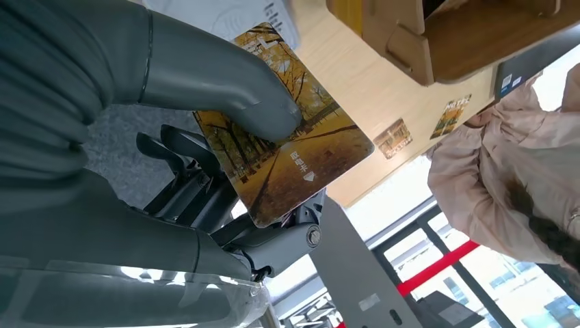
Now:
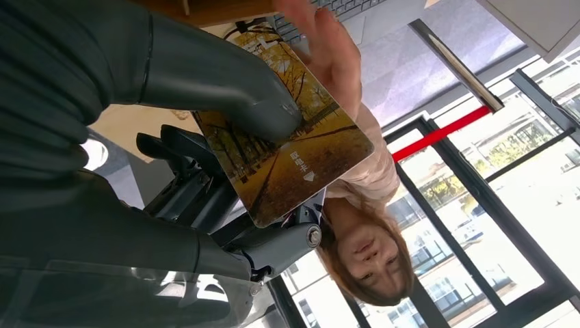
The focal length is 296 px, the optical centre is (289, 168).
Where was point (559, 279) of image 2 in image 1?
out of view
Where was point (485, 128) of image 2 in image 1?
out of view
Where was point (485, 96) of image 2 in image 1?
out of view
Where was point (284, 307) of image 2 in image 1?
out of view
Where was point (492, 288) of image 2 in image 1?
out of view
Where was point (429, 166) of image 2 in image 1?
out of view
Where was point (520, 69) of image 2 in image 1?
out of view
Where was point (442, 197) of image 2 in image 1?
out of view
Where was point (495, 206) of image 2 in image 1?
out of view
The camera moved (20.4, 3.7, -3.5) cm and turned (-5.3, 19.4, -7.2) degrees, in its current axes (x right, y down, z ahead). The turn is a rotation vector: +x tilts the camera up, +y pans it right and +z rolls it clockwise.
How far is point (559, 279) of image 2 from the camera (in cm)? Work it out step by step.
In image 1: out of view, so can't triangulate
Depth by eye ~ 265.4 cm
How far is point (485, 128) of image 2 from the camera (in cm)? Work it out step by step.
In image 1: out of view, so can't triangulate
Depth by eye ~ 331.1 cm
